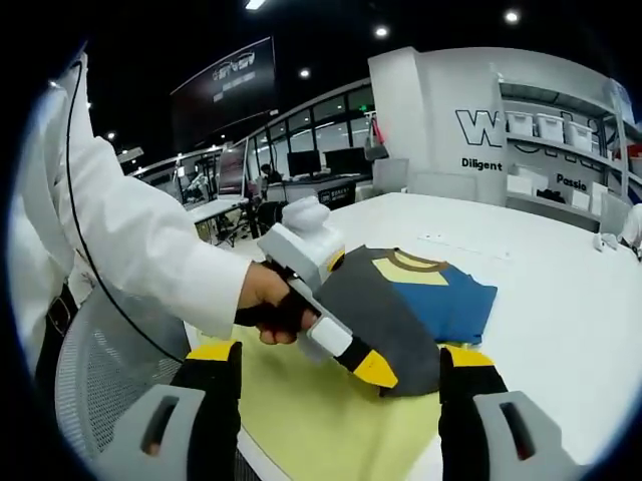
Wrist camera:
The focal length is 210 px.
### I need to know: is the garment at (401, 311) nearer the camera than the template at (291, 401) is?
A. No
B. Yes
A. No

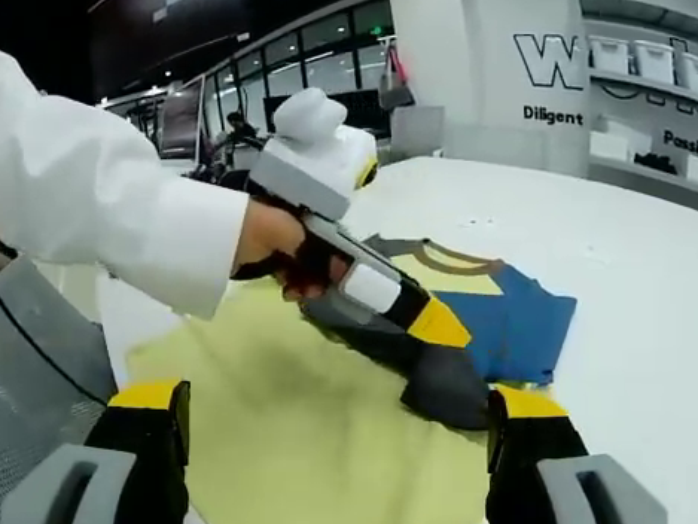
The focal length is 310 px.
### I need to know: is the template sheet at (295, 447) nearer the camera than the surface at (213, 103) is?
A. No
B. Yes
B. Yes

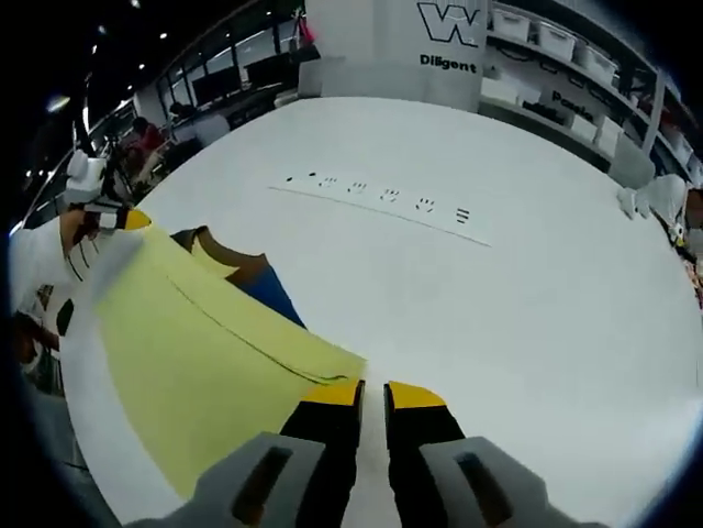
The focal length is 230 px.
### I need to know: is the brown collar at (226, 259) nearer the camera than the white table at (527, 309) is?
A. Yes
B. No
B. No

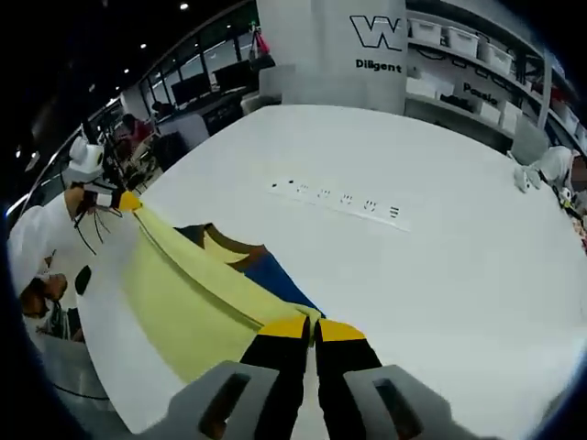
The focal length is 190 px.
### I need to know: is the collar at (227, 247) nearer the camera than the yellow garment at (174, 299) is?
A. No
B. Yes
A. No

